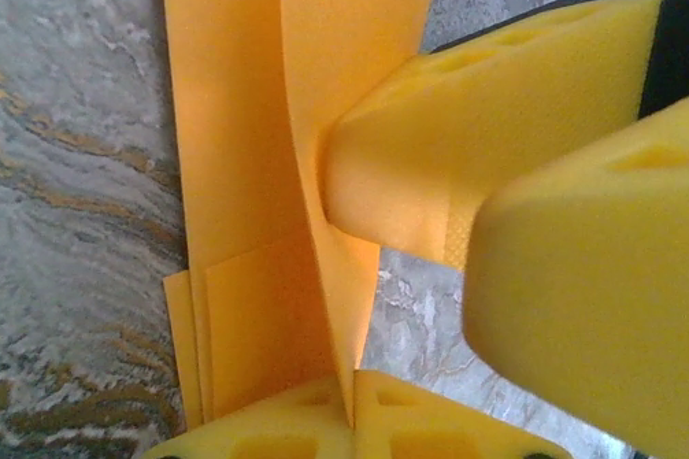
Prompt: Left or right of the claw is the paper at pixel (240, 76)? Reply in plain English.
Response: Easy: left.

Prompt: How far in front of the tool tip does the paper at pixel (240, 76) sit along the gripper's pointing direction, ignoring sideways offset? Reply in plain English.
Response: 0.8 centimeters from the fingertips.

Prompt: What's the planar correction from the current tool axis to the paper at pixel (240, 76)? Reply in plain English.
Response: Shift 1.6 centimeters to the left and 5.4 centimeters up.

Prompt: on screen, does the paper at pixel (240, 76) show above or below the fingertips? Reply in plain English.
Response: The paper at pixel (240, 76) appears above the fingertips in the frame.

